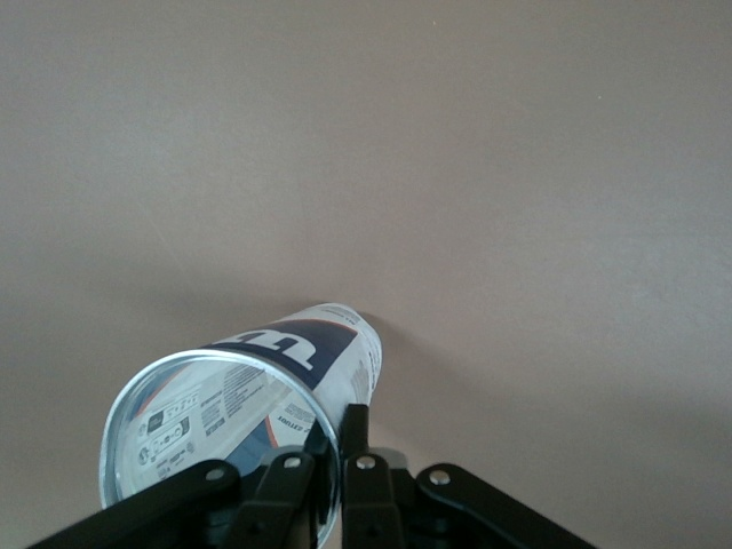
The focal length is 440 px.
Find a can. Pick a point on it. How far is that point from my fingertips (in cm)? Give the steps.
Where the fingertips would meet: pixel (341, 447), depth: about 16.4 cm
Can: pixel (245, 395), depth: about 21.2 cm
Ahead = object depth - fingertip depth = 21.2 - 16.4 = 4.8 cm
Right of the fingertips: about -4.9 cm
Down from the fingertips: about -0.7 cm
Straight-line distance = sqrt(ahead^2 + right^2 + down^2) = sqrt(4.8^2 + (-4.9)^2 + (-0.7)^2) = 6.9 cm
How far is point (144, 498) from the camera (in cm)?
10.4
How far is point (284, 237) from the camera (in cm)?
34.5
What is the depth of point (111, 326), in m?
0.366
